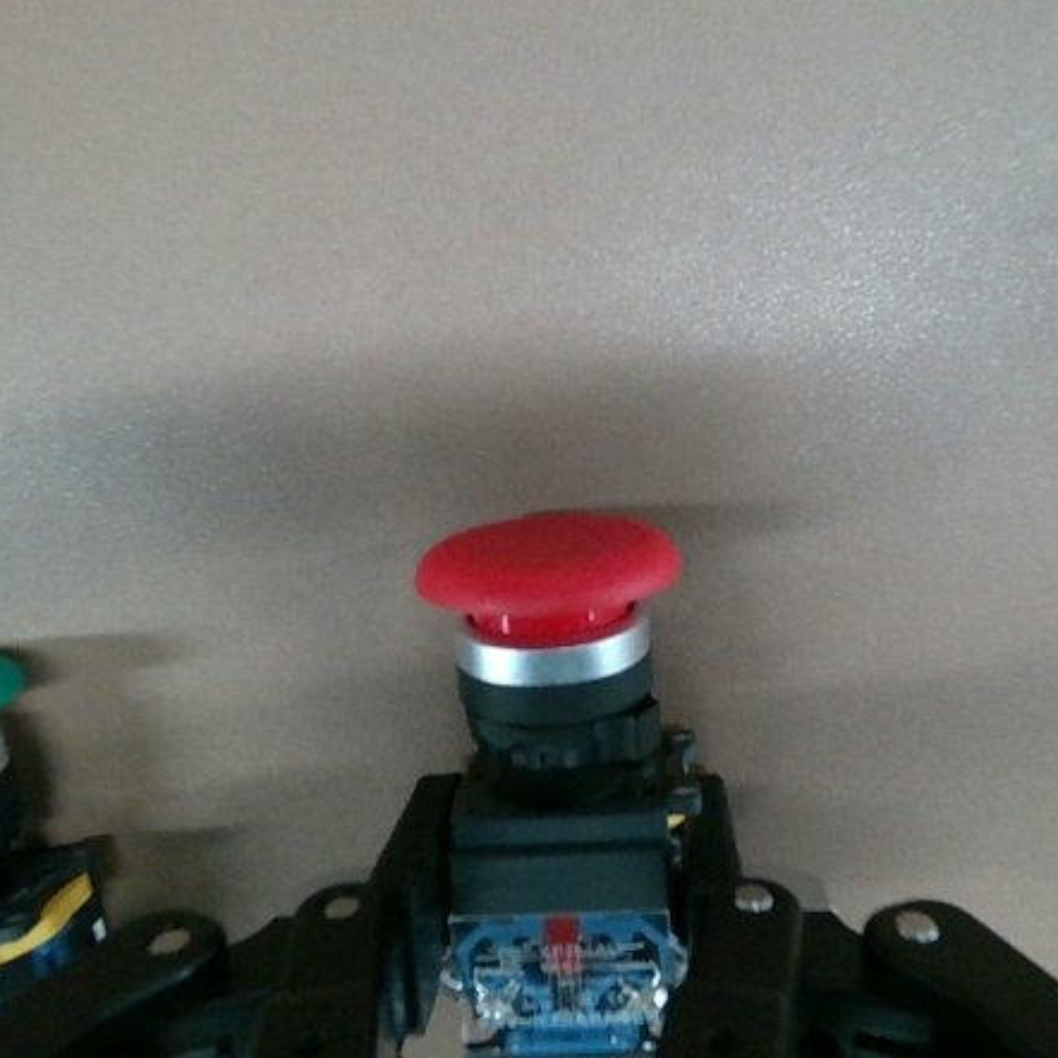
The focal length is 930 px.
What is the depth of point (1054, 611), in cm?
15.9
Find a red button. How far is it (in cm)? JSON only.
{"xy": [542, 580], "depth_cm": 13.7}
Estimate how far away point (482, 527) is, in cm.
15.2
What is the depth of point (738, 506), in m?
0.158
